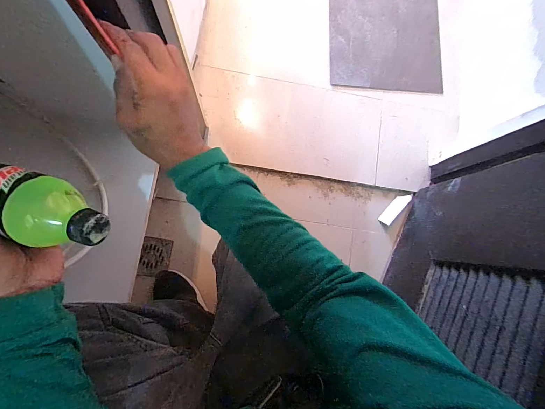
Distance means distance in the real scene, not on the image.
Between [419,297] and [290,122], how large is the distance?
0.575 m

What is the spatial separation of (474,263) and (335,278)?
1.233ft

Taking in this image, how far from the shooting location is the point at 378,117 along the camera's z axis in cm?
84.9

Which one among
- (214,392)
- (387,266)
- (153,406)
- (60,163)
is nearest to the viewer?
(153,406)

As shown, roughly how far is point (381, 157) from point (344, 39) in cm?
39.5

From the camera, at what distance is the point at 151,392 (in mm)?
360

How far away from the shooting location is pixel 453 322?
1.604ft

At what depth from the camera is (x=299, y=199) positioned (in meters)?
0.812

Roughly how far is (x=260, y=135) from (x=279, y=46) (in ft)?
0.989

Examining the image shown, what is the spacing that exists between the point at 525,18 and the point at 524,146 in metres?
0.414

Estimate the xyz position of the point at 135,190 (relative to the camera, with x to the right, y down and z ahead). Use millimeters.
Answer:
(-276, -29, 560)

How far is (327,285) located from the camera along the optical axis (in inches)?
11.99

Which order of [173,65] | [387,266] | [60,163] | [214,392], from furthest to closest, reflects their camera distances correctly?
[387,266] → [60,163] → [214,392] → [173,65]

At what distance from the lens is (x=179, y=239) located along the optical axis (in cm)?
77.4

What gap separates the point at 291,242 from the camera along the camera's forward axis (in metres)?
0.326

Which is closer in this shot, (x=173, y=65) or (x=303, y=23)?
(x=173, y=65)

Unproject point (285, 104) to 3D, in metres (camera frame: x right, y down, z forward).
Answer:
(0.038, -0.303, 0.844)

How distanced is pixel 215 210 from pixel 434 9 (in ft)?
3.434

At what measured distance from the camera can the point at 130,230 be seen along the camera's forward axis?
1.834 feet

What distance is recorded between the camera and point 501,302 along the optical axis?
417 millimetres

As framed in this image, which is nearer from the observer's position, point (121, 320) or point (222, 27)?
point (121, 320)

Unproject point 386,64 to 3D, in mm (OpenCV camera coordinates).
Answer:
(361, -441, 878)

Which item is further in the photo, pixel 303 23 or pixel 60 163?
pixel 303 23
